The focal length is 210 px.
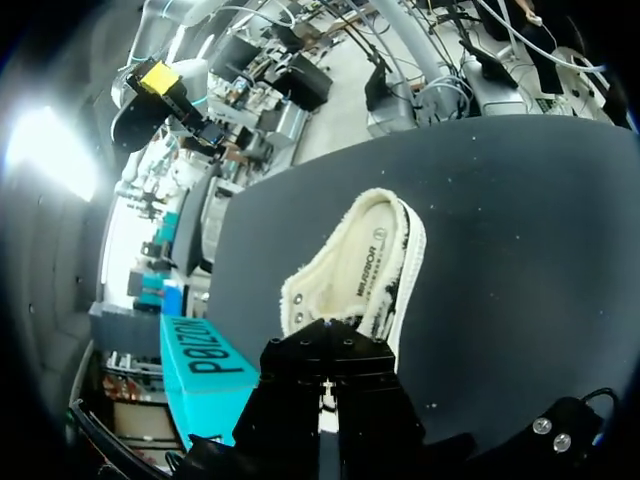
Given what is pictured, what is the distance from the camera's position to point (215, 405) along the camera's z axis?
0.726 feet

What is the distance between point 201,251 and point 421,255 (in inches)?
47.30

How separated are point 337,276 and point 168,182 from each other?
471.1 cm

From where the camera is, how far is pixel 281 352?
78 millimetres

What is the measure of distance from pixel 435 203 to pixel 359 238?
90 millimetres

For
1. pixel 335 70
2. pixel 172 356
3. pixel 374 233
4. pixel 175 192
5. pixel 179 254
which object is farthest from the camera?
pixel 175 192

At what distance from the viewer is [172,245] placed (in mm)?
1995

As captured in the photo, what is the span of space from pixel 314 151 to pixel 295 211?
1498 millimetres

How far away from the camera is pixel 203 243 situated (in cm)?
109.6

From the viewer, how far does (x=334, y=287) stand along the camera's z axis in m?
0.201

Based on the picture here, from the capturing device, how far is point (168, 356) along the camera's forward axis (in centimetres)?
44.9

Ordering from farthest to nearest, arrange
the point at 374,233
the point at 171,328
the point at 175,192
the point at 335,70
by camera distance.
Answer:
1. the point at 175,192
2. the point at 335,70
3. the point at 171,328
4. the point at 374,233

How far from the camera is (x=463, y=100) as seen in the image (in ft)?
2.039

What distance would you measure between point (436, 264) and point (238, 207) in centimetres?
53.6

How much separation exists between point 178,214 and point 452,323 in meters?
2.689

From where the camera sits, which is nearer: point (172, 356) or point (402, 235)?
point (402, 235)

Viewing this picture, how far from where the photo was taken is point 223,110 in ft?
5.094

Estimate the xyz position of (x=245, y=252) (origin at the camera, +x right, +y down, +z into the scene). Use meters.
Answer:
(-0.182, 0.016, 0.455)

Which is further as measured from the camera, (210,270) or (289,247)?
(210,270)

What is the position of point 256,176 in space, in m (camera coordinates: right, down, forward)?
(-0.787, -0.784, 2.222)

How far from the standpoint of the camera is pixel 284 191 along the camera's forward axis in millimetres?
403

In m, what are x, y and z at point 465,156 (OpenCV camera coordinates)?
(0.152, -0.097, 0.179)

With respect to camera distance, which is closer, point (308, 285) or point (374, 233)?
point (308, 285)
